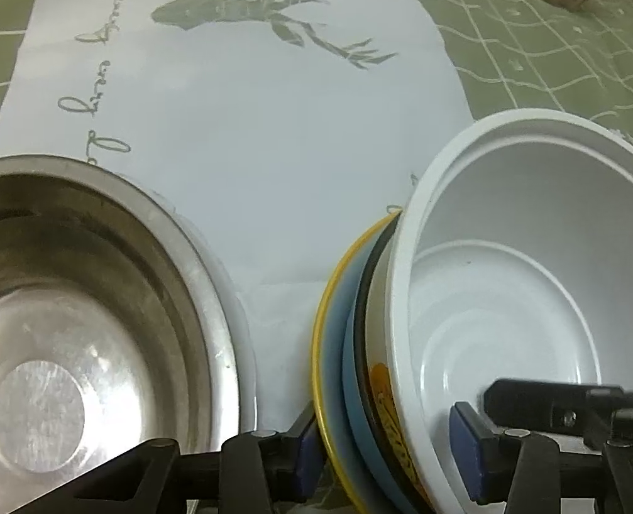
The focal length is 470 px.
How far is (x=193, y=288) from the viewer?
5.94 inches

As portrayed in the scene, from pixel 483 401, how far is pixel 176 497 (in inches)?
4.59

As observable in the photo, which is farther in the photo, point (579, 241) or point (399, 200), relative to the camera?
point (399, 200)

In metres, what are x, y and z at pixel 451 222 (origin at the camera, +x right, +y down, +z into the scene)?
(0.046, -0.012, 0.158)

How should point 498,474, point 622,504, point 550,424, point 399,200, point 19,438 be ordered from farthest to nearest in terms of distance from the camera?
1. point 399,200
2. point 19,438
3. point 550,424
4. point 498,474
5. point 622,504

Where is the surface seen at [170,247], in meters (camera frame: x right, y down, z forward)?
(-0.050, -0.004, 0.155)

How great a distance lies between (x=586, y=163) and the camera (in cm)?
14.3

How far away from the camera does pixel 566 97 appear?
336 mm

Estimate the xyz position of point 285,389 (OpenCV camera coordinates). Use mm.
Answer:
(-13, 54, 187)

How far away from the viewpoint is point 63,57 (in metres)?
0.246

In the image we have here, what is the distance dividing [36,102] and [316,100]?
0.549 ft

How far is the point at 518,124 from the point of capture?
13.3 cm

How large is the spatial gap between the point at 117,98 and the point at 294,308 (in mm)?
158

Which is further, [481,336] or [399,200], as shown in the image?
[399,200]

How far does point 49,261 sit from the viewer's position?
0.577ft

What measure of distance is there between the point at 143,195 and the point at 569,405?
0.528 feet

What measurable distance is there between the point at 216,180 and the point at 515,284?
0.148 m

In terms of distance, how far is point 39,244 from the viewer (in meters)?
0.171

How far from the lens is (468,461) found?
10.7 cm

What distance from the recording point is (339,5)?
32.1 cm

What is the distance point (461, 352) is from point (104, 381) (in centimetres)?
14.2

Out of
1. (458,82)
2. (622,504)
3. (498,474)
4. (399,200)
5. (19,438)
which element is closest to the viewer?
(622,504)
